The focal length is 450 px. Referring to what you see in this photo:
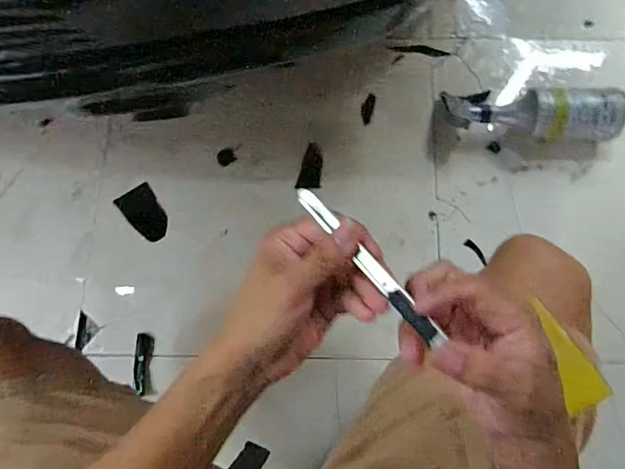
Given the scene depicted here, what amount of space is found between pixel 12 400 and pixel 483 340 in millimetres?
438

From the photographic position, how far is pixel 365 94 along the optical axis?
0.820 m

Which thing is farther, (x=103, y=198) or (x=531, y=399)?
(x=103, y=198)

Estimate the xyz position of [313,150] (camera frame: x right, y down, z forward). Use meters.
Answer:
(0.003, -0.154, 0.809)

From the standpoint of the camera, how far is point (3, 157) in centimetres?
84.1

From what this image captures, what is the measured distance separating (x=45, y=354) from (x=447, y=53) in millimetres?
805

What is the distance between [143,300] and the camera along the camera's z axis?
763mm

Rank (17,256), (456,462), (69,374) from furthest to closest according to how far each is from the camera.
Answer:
(17,256) > (69,374) > (456,462)

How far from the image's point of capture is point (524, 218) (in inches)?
29.32

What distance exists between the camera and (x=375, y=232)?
0.752 meters

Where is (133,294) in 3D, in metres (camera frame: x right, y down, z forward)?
(-0.296, 0.098, 0.766)

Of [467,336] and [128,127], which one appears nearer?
[467,336]

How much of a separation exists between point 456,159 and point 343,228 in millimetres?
571

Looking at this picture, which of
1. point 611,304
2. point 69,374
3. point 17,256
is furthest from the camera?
point 17,256

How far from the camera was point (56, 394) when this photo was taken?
46.8 cm

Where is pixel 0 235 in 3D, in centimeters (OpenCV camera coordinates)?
(-54.5, 0.1, 82.2)

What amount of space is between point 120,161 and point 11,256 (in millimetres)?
246

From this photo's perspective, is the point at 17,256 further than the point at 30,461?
Yes

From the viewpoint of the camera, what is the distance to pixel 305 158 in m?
0.807

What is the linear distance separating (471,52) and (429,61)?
0.271 ft

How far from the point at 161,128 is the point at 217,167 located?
0.123m

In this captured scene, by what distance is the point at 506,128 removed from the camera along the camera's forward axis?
749 mm

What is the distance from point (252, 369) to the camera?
278mm
